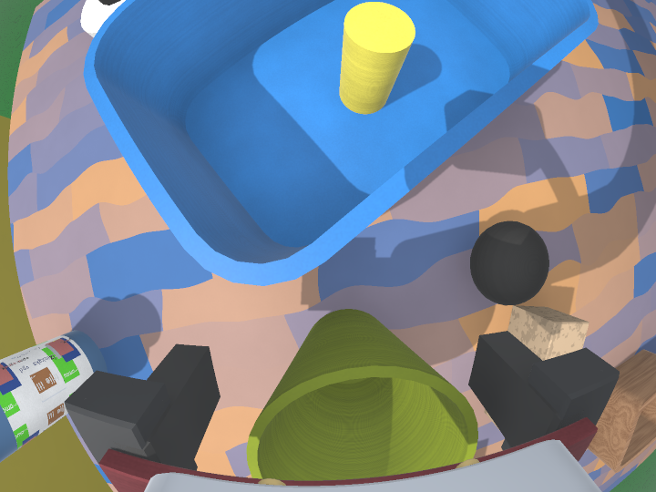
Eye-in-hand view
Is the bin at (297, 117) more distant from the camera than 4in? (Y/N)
Y

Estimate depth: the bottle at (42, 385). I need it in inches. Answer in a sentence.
It's roughly 3.9in from the lens.

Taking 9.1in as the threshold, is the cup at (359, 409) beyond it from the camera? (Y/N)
N

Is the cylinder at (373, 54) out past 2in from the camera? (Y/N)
Y

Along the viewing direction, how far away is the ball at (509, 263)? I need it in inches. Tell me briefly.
Estimated at 4.5in.

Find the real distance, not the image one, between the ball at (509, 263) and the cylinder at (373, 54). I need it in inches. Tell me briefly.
Somewhere around 4.0in.

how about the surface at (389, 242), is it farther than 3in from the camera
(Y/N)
Y

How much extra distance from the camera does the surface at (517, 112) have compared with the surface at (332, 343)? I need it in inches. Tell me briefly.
2.3in, approximately.

